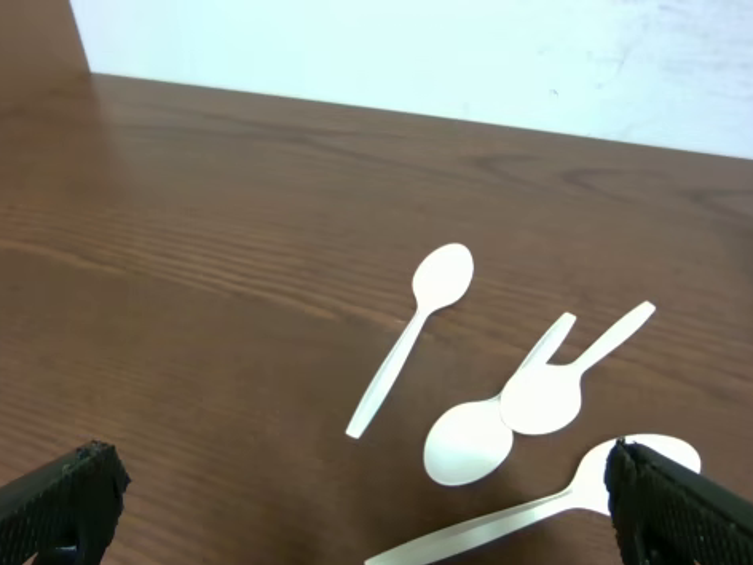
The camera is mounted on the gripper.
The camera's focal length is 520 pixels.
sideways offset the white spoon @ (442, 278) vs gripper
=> Close to 0.056 m to the right.
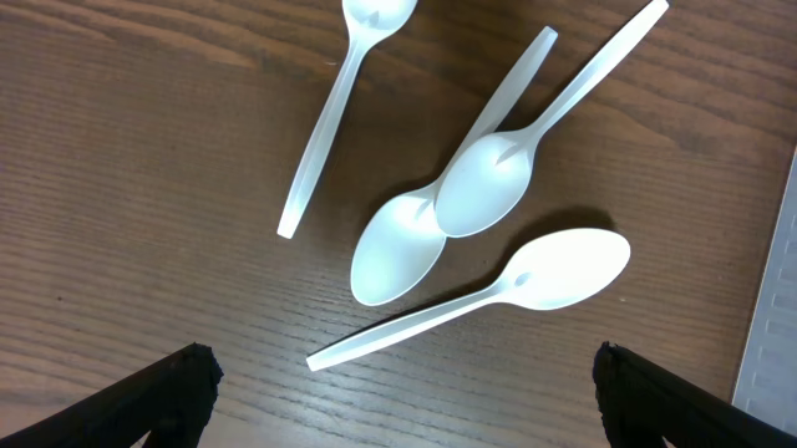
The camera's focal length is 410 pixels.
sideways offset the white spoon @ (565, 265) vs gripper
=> Close to 0.080 m to the right.
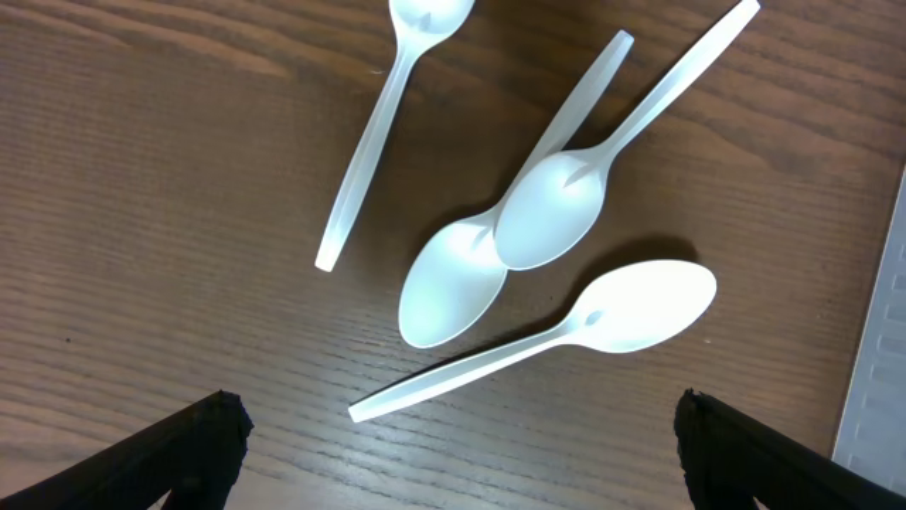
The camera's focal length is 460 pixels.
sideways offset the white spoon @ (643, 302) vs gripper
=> Close to 0.080 m to the right.
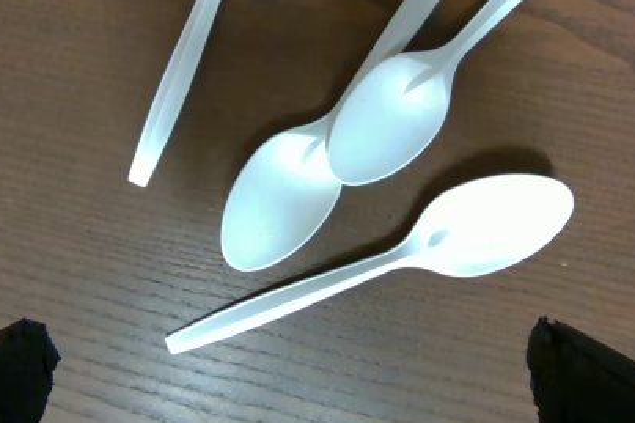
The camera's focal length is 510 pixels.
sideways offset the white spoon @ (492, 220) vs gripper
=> Close to 0.080 m to the right.
